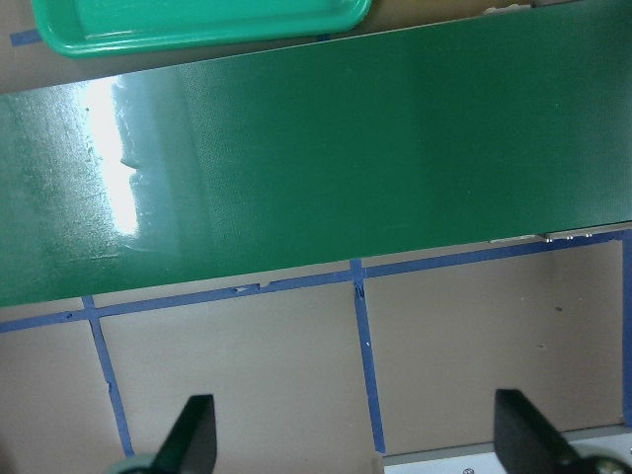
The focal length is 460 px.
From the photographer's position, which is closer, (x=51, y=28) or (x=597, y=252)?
(x=51, y=28)

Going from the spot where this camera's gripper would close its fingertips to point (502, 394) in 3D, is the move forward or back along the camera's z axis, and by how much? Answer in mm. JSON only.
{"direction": "back", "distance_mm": 21}

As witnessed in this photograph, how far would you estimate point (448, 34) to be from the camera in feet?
0.984

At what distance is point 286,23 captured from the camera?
1.116ft

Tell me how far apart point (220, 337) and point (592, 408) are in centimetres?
36.0

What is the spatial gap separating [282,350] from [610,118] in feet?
1.047

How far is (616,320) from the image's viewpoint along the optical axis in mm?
415

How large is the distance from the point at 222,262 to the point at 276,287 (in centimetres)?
8.8

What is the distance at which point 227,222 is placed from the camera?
32.9 centimetres

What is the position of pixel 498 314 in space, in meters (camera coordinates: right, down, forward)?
(0.163, 0.070, 0.415)

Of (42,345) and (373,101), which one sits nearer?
(373,101)

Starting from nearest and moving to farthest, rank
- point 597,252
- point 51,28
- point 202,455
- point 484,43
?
point 202,455, point 484,43, point 51,28, point 597,252

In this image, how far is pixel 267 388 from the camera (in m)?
0.437

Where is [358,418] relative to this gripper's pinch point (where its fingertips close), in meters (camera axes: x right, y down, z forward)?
(0.028, 0.117, 0.283)

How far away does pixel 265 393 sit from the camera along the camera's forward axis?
0.438 m

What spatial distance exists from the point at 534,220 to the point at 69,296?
1.129 ft

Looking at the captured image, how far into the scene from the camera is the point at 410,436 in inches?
17.60

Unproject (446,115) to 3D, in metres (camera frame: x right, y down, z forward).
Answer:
(0.087, -0.083, 0.311)

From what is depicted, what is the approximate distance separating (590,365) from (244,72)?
1.308ft

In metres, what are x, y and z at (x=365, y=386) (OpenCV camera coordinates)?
(0.045, 0.142, 0.435)

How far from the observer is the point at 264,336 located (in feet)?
1.392

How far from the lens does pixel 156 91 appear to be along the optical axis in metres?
0.311

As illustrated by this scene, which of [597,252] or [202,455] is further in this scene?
[597,252]

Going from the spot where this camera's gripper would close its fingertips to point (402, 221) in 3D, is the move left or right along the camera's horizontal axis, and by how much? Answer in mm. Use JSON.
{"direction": "right", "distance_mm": 48}

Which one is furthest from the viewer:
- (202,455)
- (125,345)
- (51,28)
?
(125,345)

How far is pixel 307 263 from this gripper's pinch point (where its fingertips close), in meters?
0.180

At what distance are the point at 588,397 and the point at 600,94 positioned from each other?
28.7 centimetres
